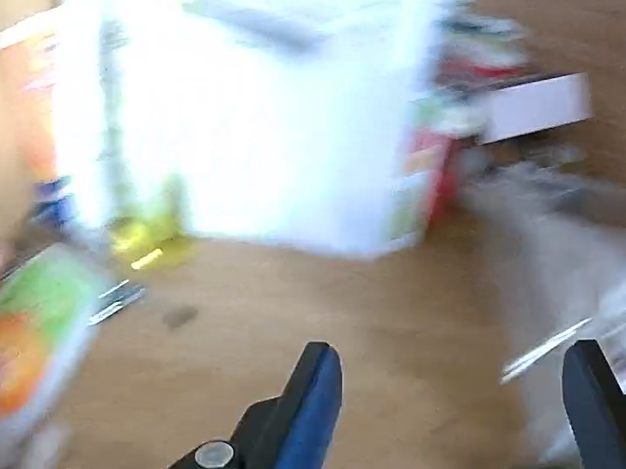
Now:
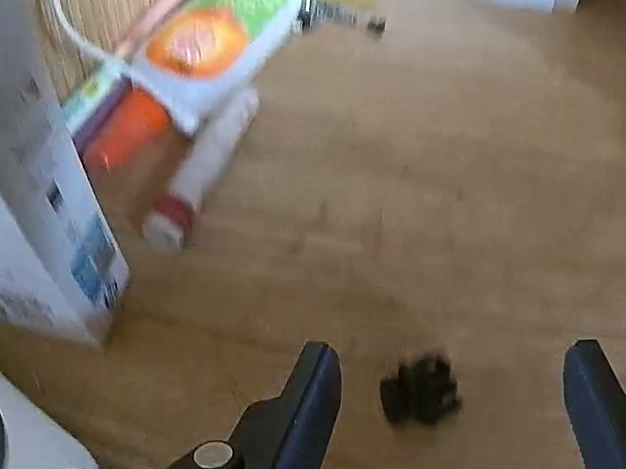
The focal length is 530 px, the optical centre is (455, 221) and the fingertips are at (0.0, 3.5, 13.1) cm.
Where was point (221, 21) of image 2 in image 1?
[21, 330]
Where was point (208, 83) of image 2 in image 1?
[12, 414]
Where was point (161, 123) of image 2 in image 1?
out of view
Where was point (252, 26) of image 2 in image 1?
[51, 332]
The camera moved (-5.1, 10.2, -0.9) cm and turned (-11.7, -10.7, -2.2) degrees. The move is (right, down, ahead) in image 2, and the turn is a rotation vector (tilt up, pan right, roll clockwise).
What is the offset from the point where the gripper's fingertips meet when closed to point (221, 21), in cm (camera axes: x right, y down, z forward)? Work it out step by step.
Match in image 1: (21, 330)
Lens distortion: too large to triangulate
Depth by eye ≈ 22.2 cm
Right of the camera ≈ -11.1 cm
Down from the camera ≈ -9.5 cm
From the fingertips = (right, down, depth) − fingertips = (-11.1, -9.5, 22.2) − (0.0, 3.5, 13.1) = (-11.1, -13.0, 9.1) cm
Between the fingers? no
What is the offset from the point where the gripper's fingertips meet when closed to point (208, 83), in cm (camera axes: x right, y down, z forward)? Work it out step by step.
Match in image 1: (12, 414)
Lens distortion: too large to triangulate
Depth by eye ≈ 20.3 cm
Right of the camera ≈ -10.5 cm
Down from the camera ≈ -5.9 cm
From the fingertips = (right, down, depth) − fingertips = (-10.5, -5.9, 20.3) − (0.0, 3.5, 13.1) = (-10.5, -9.4, 7.2) cm
Between the fingers? no
